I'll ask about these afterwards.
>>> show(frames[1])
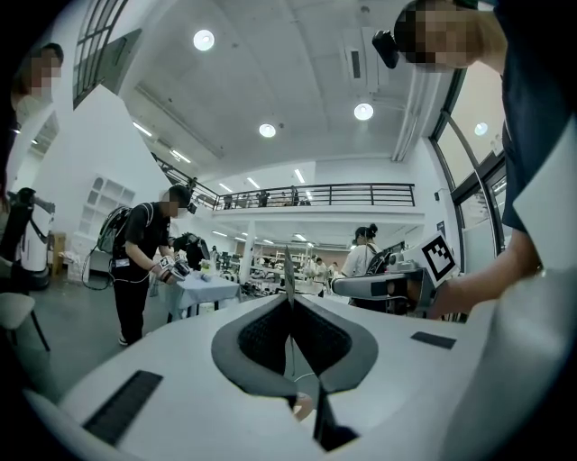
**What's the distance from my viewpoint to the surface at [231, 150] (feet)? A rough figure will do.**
21 ft

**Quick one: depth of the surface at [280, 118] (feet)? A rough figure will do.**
15 ft

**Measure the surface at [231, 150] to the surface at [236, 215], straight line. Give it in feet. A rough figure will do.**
12 ft

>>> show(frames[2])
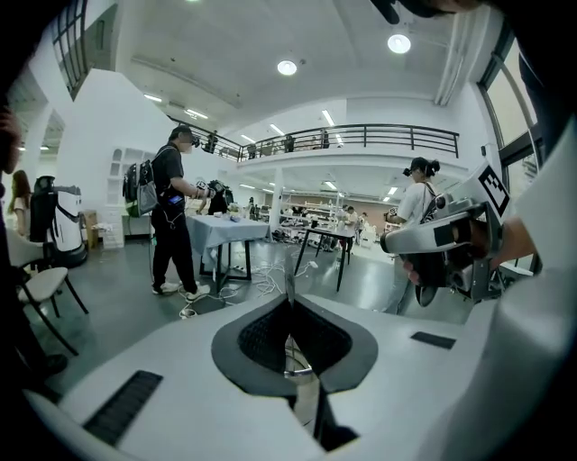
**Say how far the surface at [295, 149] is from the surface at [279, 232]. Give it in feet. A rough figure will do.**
11 ft

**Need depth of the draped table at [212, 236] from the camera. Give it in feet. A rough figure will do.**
3 ft

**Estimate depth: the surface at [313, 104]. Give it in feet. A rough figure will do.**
15 ft

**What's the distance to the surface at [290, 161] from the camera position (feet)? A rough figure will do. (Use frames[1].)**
19 ft

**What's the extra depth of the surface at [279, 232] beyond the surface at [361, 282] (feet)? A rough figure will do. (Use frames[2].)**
9 ft

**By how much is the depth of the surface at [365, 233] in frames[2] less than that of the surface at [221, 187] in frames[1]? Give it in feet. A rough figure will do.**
9 ft

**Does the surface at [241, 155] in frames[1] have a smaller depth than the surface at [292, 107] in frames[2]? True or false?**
false

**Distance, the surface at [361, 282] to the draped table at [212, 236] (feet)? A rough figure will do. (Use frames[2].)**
8 ft

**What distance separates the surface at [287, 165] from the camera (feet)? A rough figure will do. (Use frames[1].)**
21 ft

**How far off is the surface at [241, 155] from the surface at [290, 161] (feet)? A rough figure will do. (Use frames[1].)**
9 ft

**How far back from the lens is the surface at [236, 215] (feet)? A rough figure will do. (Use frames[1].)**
19 ft

